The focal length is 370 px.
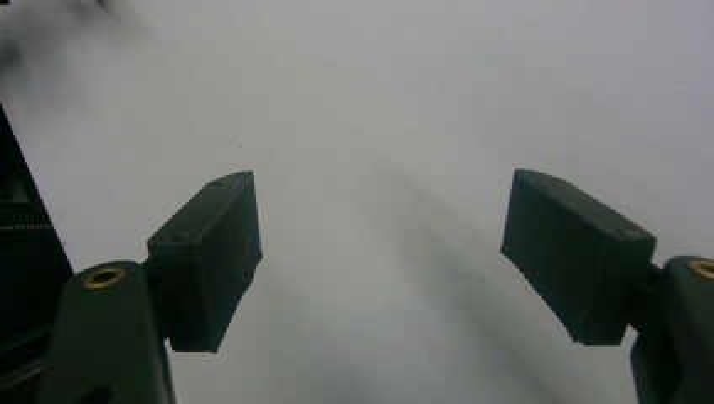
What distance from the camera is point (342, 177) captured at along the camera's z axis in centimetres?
17.7

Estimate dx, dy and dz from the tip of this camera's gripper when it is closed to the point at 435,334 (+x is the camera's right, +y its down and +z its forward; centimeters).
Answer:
(2.1, 4.3, 2.4)

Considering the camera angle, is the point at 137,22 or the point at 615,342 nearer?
the point at 615,342

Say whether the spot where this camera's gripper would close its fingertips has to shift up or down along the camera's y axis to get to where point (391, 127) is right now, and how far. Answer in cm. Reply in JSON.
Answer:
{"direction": "up", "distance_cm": 4.3}

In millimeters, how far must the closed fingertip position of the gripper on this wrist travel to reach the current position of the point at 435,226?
48

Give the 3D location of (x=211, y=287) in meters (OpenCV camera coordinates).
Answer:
(-0.030, 0.018, 0.075)

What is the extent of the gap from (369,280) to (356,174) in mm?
52

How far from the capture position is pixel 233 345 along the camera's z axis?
155 mm

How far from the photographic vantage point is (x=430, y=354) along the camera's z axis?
0.438 ft

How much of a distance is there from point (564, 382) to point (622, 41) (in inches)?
5.98

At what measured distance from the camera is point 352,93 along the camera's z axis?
0.197 meters

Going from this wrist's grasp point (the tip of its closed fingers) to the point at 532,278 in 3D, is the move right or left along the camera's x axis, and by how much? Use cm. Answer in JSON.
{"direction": "right", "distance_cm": 3.6}

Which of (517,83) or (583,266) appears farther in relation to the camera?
(517,83)

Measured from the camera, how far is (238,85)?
0.226 m

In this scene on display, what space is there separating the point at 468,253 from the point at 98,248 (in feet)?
0.641

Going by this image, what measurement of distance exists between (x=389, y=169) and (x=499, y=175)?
4.8cm

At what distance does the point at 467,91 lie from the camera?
0.179 metres

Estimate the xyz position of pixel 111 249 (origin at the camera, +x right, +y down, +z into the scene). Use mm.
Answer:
(-133, 26, 197)

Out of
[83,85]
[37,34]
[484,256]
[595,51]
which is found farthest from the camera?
[37,34]

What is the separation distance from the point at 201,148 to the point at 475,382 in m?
0.183

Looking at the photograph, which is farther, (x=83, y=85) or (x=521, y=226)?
(x=83, y=85)

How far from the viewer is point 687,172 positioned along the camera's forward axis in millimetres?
137

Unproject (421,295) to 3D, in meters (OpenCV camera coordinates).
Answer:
(0.026, 0.037, 0.143)

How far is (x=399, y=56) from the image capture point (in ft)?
0.655

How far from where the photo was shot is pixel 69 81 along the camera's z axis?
284 millimetres

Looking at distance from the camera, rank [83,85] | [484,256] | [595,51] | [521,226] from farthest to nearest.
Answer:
1. [83,85]
2. [595,51]
3. [484,256]
4. [521,226]

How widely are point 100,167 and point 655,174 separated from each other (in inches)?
11.50
